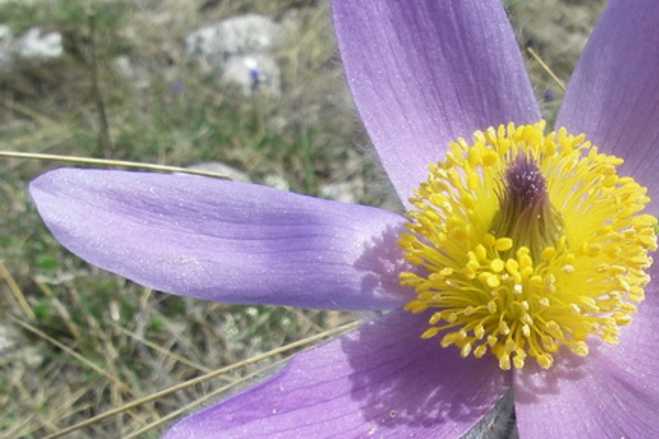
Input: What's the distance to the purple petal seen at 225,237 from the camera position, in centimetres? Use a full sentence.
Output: The camera is separated from the purple petal seen at 225,237 by 11.7 centimeters.
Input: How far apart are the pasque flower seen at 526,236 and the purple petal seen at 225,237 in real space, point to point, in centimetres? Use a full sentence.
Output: As the crow flies, the pasque flower seen at 526,236 to the purple petal seen at 225,237 is 2.4 centimeters.
